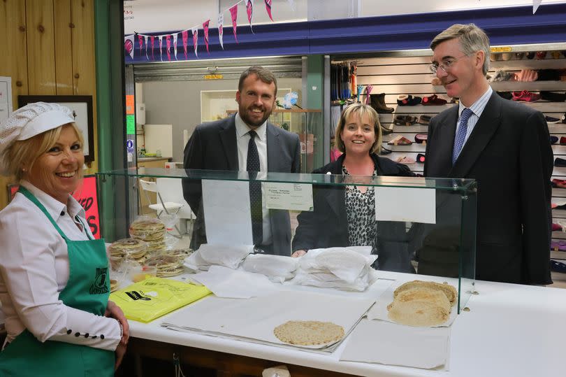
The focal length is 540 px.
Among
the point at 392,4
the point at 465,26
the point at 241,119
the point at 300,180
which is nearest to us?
the point at 300,180

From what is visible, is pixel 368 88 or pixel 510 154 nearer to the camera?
pixel 510 154

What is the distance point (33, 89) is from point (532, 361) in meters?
2.70

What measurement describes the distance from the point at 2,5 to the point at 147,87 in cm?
677

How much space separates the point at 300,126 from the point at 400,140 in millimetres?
1360

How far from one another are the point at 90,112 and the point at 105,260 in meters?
1.69

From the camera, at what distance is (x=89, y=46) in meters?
3.30

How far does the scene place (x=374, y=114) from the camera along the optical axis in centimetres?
310

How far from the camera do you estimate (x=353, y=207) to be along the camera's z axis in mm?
2287

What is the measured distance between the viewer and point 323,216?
2.36 metres

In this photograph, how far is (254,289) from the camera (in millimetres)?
2227

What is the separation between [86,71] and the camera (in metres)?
3.29

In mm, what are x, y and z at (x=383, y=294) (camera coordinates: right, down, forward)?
(402, 420, 2141)

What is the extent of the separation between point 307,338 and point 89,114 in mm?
2255

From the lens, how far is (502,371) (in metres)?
1.51

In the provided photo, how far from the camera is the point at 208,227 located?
8.45 ft

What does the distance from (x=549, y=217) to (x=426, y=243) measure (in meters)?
0.78

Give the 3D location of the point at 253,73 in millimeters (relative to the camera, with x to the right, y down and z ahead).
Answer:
(-186, -716, 3359)

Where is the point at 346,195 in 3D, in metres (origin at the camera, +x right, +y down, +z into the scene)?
(0.27, 0.03, 2.27)

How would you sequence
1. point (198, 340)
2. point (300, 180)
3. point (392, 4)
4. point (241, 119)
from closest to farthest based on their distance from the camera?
point (198, 340) → point (300, 180) → point (241, 119) → point (392, 4)

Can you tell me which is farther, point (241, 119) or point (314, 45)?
point (314, 45)

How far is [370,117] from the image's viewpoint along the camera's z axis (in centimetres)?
307

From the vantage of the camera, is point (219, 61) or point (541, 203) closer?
point (541, 203)
